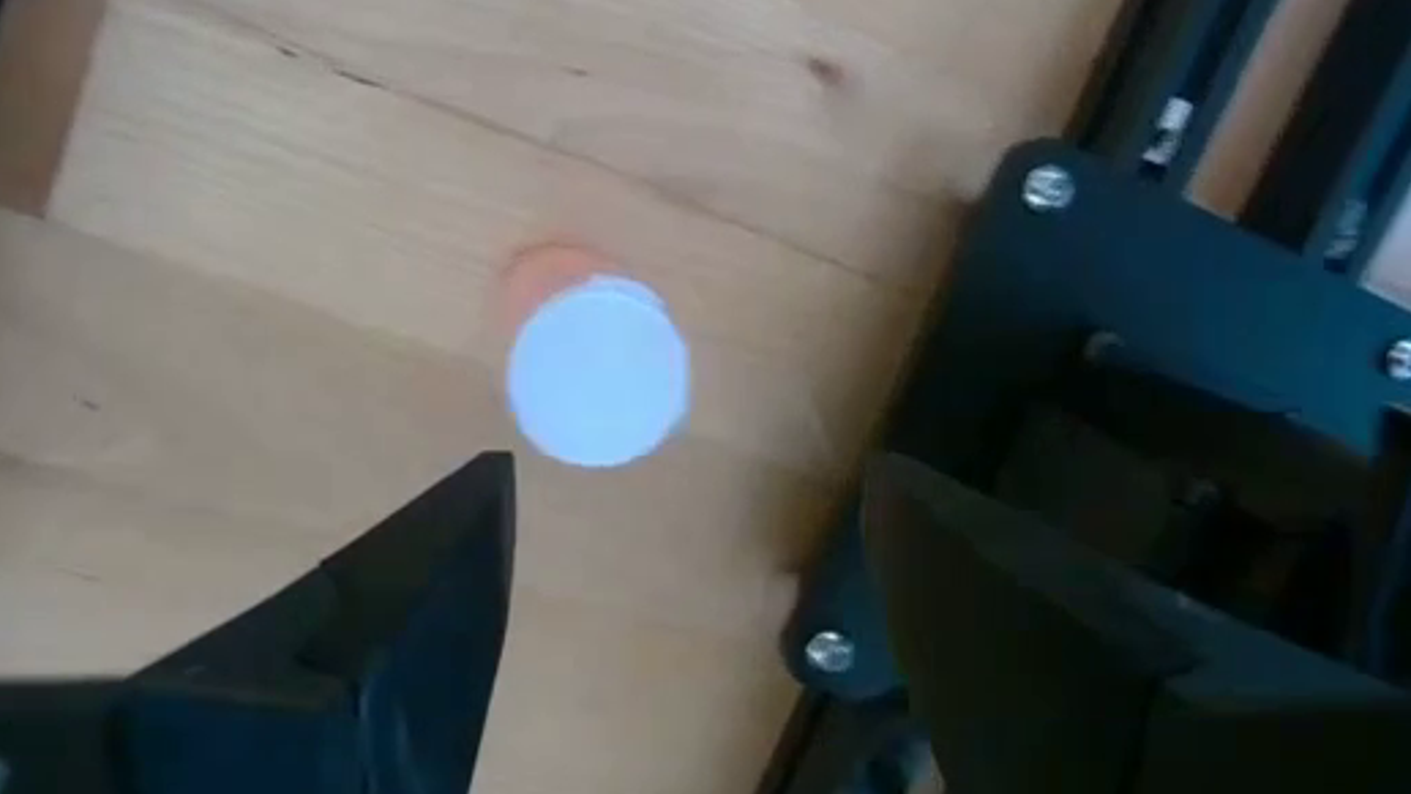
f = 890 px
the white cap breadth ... 1 inch
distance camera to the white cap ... 5 inches
